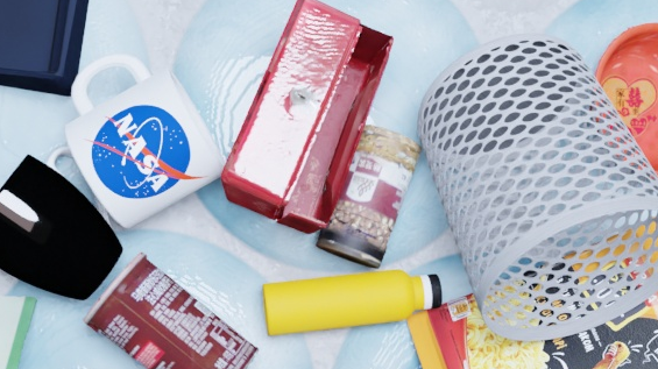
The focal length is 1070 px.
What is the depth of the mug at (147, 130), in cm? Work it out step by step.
Edges: (85, 67), (170, 206)
Physical size ≈ 12.5 cm
Apparent size = √((170 - 85)² + (206 - 67)²) = 163 px
Distance = focal length · physical size / apparent size = 1070 · 12.5 / 163 = 82.1 cm
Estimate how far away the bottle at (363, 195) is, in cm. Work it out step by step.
Edges: (394, 131), (346, 258)
Physical size ≈ 11.0 cm
Apparent size = √((394 - 346)² + (258 - 131)²) = 136 px
Distance = focal length · physical size / apparent size = 1070 · 11.0 / 136 = 86.5 cm
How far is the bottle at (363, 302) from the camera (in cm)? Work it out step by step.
Edges: (264, 310), (442, 290)
Physical size ≈ 14.6 cm
Apparent size = √((442 - 264)² + (310 - 290)²) = 179 px
Distance = focal length · physical size / apparent size = 1070 · 14.6 / 179 = 87.3 cm
